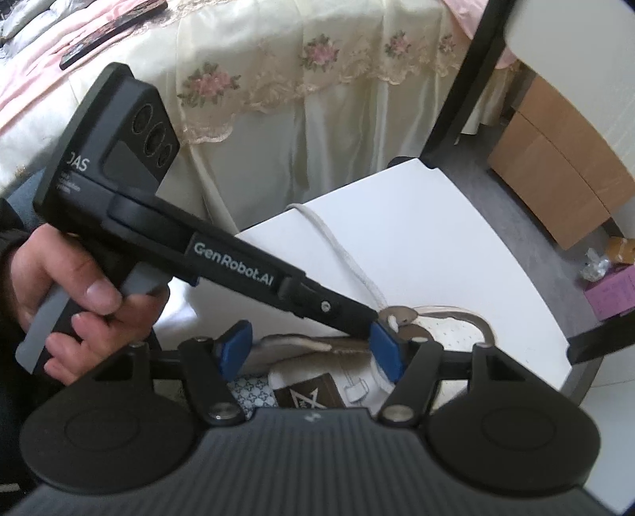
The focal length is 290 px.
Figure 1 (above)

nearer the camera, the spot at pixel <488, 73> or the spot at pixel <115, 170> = spot at pixel <115, 170>
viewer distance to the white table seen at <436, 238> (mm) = 300
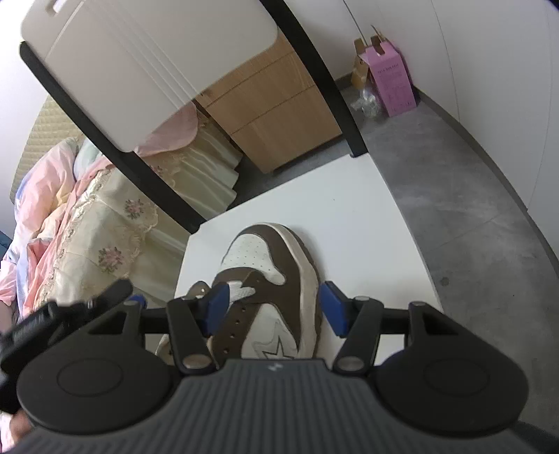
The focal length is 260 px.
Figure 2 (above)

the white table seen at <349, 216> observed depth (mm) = 293
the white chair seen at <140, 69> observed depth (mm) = 260
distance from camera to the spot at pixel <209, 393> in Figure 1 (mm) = 60
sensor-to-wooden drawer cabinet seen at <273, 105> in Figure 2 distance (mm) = 835
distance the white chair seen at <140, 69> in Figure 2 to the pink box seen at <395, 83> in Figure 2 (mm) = 874
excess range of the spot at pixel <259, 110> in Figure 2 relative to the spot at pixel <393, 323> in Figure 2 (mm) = 765
